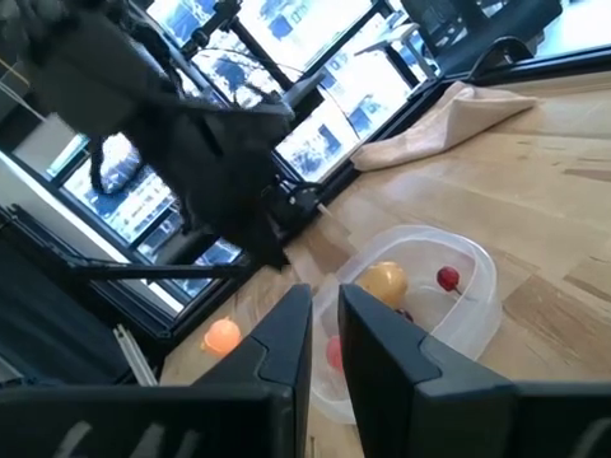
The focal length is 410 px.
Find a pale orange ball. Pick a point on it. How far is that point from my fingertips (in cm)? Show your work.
Where the fingertips would meet: pixel (327, 299), depth ~ 10.9 cm
Pale orange ball: pixel (385, 280), depth ~ 37.3 cm
Forward = object depth - fingertip depth = 37.3 - 10.9 = 26.4 cm
Right of the fingertips ~ 7.8 cm
Down from the fingertips ~ 2.8 cm
Straight-line distance = sqrt(forward**2 + right**2 + down**2) = sqrt(26.4**2 + 7.8**2 + 2.8**2) = 27.7 cm
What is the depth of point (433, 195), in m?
0.525
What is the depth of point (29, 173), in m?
3.062
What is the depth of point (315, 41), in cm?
335.9
